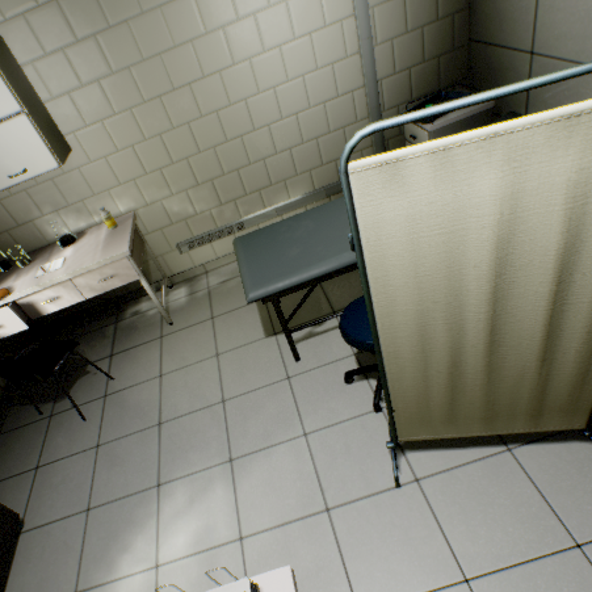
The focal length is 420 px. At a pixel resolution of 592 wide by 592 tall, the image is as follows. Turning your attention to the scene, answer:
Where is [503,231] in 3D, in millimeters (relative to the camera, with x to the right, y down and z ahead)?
(645, -191, 1390)

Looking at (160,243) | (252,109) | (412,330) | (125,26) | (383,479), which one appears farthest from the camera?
(160,243)

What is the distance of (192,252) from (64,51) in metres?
1.82

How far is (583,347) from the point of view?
1.68 meters

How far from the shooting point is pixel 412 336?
5.57ft

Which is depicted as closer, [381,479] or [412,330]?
[412,330]

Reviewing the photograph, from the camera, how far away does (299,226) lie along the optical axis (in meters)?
3.07

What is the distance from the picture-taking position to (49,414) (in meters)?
3.33

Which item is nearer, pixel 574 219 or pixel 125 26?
pixel 574 219

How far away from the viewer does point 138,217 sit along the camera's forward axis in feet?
12.8

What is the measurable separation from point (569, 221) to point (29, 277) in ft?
12.0

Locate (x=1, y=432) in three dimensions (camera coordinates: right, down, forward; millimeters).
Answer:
(-2497, 1162, 3309)

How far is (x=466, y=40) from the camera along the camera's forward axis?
12.4 feet

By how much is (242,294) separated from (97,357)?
1.46 metres

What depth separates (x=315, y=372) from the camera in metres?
2.94

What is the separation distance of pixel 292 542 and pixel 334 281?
85.0 inches

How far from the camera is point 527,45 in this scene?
3.16 metres

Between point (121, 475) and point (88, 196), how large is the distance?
2.41 metres

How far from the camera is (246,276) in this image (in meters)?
2.78

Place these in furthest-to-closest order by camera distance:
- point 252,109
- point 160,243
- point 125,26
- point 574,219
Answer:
point 160,243 → point 252,109 → point 125,26 → point 574,219

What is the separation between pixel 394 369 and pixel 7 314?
3.09m

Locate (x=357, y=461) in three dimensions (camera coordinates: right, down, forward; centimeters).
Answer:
(35, 96, 234)

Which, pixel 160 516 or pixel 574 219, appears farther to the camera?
pixel 160 516
